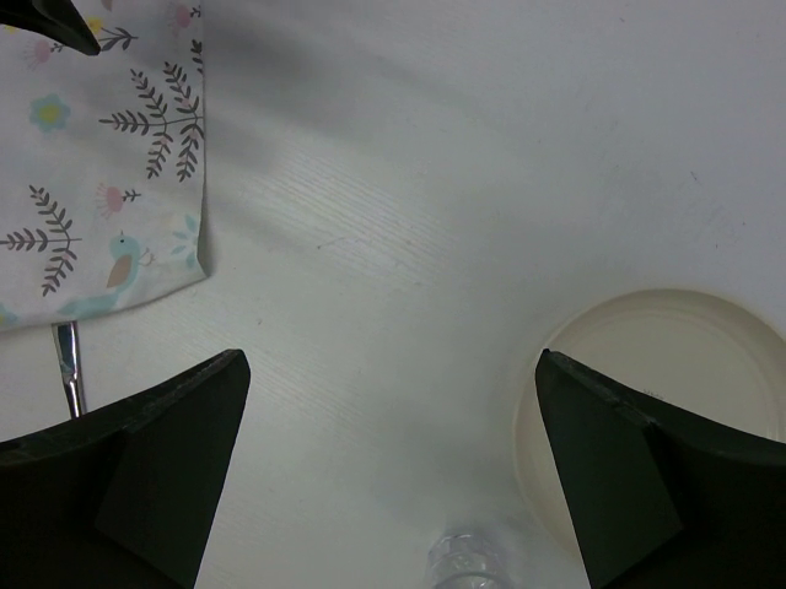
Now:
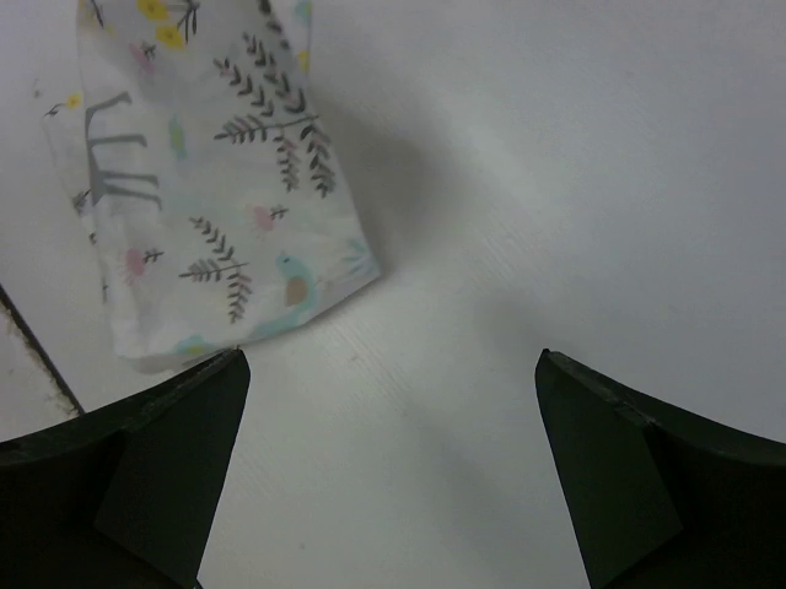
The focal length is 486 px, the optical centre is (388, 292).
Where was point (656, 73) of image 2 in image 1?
out of view
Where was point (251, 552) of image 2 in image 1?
hidden
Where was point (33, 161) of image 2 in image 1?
out of view
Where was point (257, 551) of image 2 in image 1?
hidden
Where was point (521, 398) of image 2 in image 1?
[361, 260]
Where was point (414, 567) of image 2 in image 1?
[327, 462]
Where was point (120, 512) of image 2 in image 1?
on the gripper
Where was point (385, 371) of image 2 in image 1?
[230, 288]
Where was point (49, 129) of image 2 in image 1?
out of view
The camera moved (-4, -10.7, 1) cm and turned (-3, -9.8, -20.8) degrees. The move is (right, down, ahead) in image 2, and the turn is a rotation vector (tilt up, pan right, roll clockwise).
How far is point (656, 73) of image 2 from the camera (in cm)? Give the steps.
Match in image 1: out of view, so can't triangulate
Depth by eye ~ 31.0 cm
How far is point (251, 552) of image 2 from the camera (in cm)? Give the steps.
Match in image 1: hidden, so can't triangulate
Depth by eye ~ 37.0 cm
